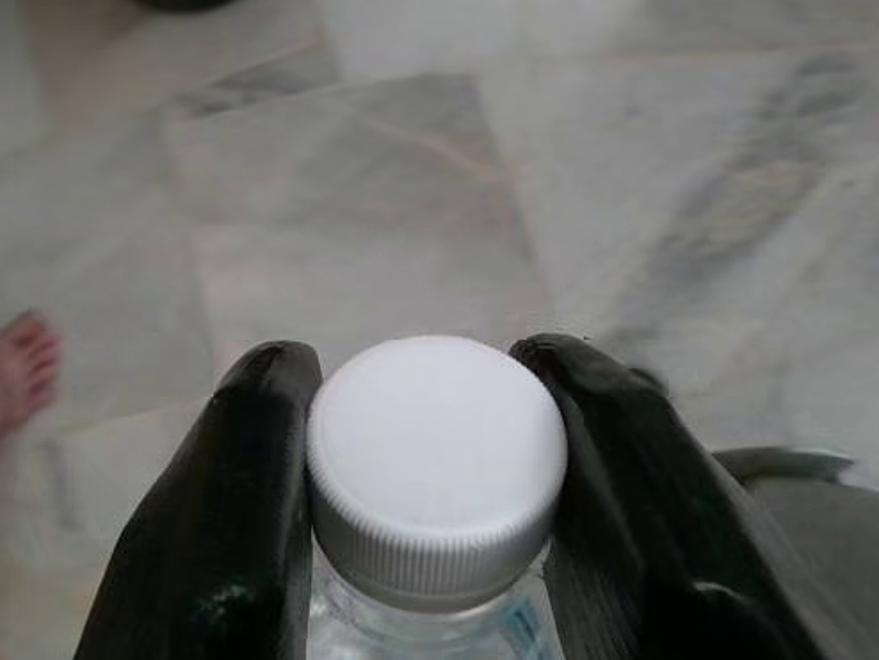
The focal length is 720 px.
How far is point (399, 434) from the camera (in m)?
0.078
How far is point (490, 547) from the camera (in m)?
0.070
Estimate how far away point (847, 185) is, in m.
0.651
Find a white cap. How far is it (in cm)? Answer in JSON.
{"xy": [436, 440], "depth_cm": 7.7}
